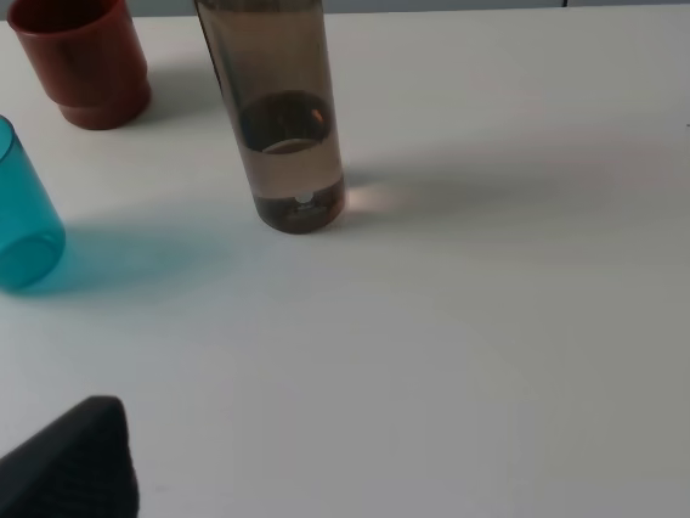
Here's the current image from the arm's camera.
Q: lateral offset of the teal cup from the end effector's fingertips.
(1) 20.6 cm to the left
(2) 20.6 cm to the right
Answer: (1) 20.6 cm to the left
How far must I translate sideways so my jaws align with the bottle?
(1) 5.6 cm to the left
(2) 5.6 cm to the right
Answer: (1) 5.6 cm to the left
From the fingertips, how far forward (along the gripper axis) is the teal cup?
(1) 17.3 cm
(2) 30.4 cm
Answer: (2) 30.4 cm
